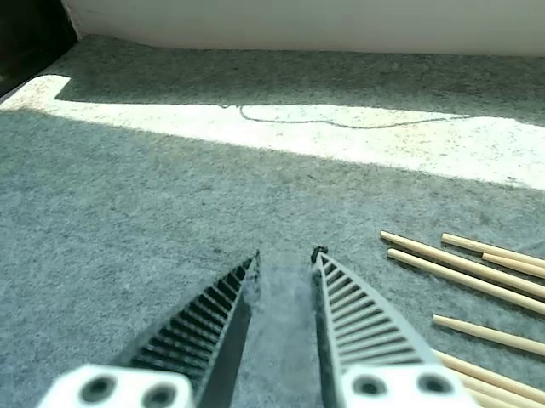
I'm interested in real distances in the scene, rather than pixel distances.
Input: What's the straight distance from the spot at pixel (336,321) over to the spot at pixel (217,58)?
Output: Estimated: 16.8 inches.
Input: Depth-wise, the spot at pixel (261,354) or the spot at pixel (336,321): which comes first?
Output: The spot at pixel (336,321) is nearer.
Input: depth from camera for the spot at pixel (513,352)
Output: I'd estimate 7.6 inches.
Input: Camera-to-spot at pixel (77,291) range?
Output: I'd estimate 9.9 inches.
